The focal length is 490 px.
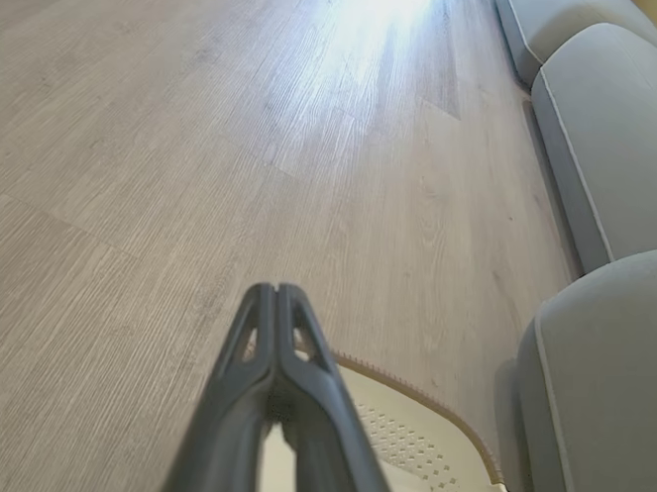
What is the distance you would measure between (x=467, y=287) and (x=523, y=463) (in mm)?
312

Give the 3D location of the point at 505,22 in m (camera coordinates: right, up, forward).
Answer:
(0.773, 0.985, 2.162)

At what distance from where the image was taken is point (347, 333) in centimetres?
70.4

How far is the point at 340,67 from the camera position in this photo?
1.238 m

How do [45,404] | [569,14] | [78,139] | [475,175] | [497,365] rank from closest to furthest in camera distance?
[45,404] → [78,139] → [497,365] → [475,175] → [569,14]

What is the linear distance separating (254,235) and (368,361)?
0.250 metres

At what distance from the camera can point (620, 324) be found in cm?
61.5

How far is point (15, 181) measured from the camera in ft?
1.915

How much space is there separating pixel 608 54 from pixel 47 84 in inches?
57.24

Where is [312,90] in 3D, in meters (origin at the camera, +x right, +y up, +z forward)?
(-0.038, 0.355, 1.099)

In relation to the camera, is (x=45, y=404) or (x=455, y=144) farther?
(x=455, y=144)

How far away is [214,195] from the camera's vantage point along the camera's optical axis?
0.743m

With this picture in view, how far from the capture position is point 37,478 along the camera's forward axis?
415mm

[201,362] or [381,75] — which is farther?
[381,75]

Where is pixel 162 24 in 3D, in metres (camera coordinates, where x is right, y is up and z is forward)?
(-0.344, 0.459, 0.964)

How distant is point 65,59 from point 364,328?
65.3 cm

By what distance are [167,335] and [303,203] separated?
357 millimetres

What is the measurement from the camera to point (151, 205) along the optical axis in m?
0.669

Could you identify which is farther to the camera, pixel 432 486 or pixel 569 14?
pixel 569 14

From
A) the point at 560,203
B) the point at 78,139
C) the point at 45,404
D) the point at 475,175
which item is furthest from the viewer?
the point at 560,203

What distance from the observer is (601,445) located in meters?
0.560

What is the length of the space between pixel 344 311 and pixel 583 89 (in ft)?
3.651

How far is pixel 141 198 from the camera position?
2.192 ft
